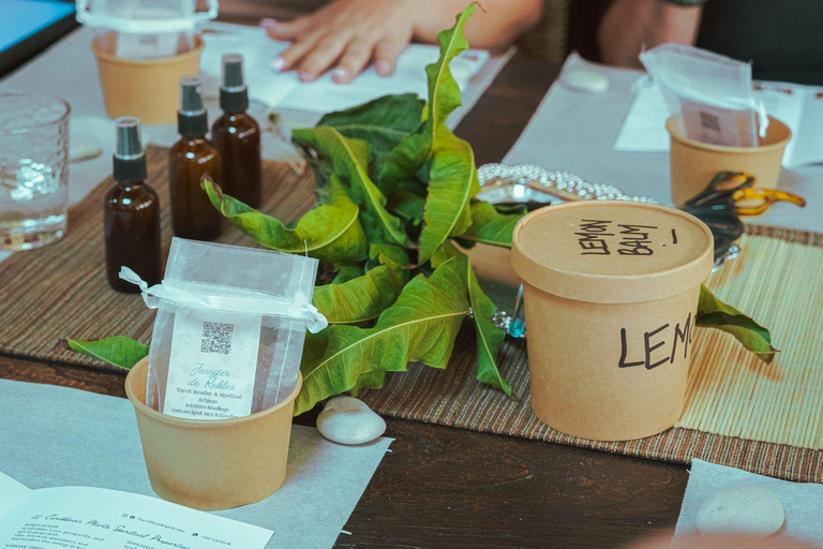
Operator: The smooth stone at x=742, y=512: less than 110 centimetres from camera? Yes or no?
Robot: yes
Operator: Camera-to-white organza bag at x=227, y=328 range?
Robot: The camera's distance to the white organza bag at x=227, y=328 comes out to 76.1 centimetres.
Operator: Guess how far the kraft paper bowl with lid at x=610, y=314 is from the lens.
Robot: Along the camera's viewing axis, the kraft paper bowl with lid at x=610, y=314 is 78.9 centimetres out.
